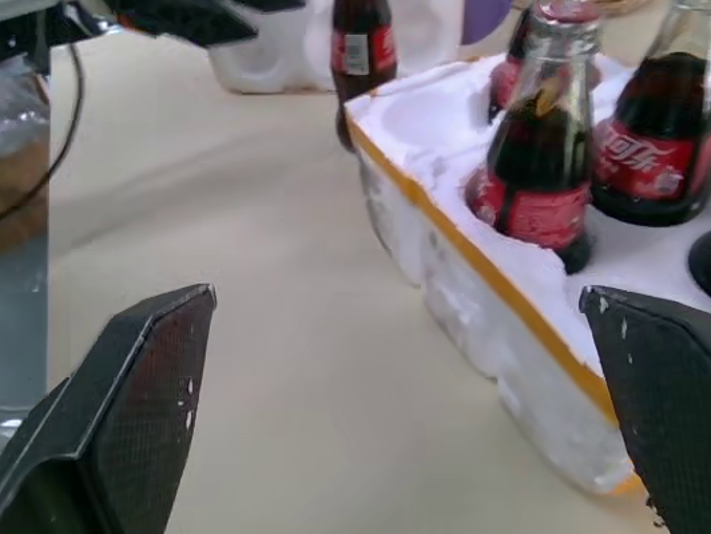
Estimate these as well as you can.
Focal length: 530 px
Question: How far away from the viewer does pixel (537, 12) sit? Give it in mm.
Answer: About 214 millimetres

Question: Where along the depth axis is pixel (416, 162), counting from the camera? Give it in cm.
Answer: About 28.1 centimetres

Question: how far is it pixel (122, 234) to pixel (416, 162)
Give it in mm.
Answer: About 274 millimetres

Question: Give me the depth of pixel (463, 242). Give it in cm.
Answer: About 25.2 centimetres

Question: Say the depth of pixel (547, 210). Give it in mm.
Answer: About 247 millimetres

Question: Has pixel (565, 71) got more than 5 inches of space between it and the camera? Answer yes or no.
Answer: Yes

